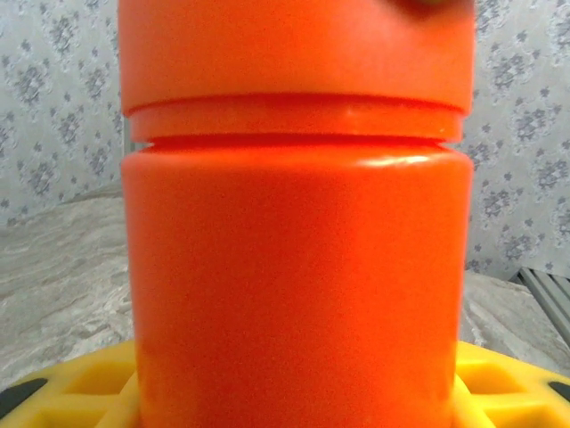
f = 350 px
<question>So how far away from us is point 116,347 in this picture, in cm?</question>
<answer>7.4</answer>
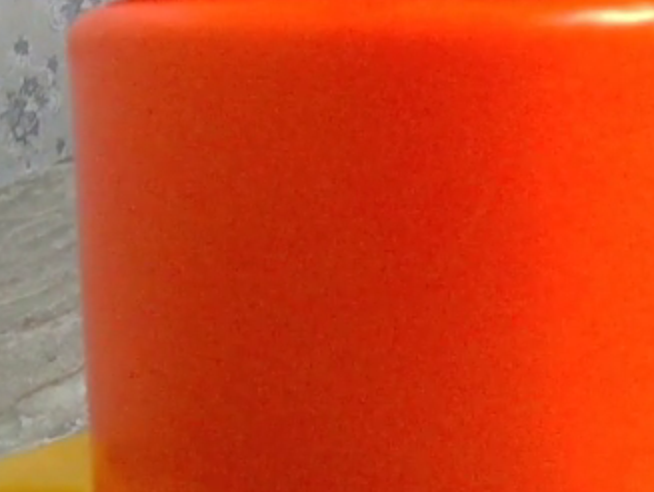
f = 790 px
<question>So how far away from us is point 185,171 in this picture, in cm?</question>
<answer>4.8</answer>
